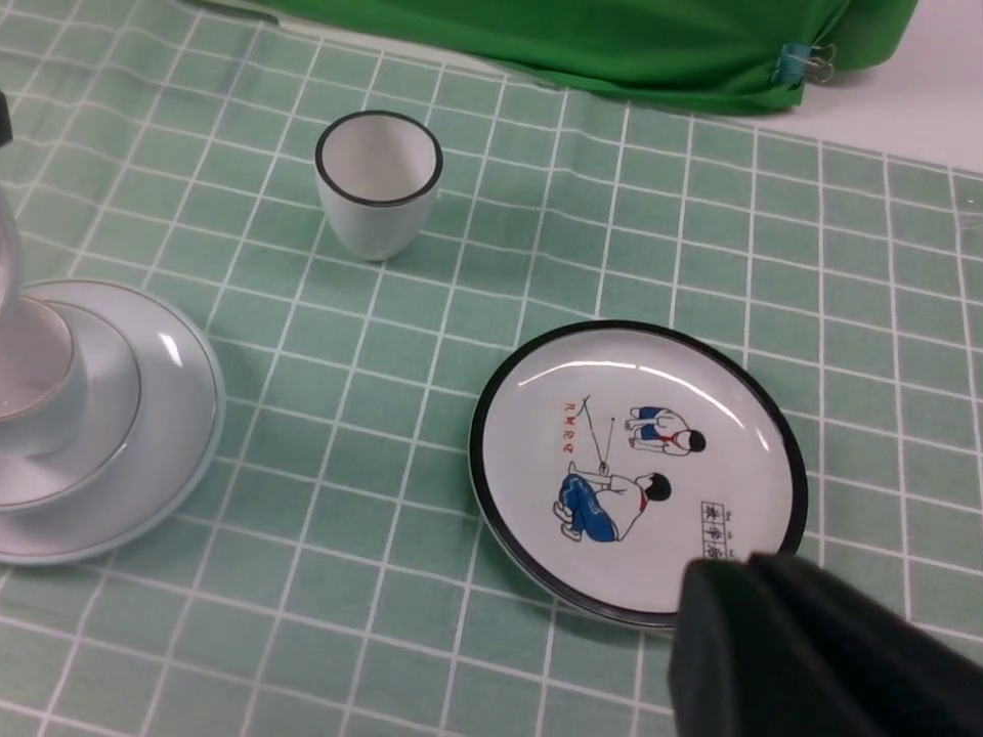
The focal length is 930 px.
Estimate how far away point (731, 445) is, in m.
0.554
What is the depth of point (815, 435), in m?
0.572
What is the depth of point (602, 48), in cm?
70.3
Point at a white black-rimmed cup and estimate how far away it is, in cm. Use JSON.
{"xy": [378, 157], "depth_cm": 58.7}
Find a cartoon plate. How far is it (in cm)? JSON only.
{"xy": [638, 464], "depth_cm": 54.8}
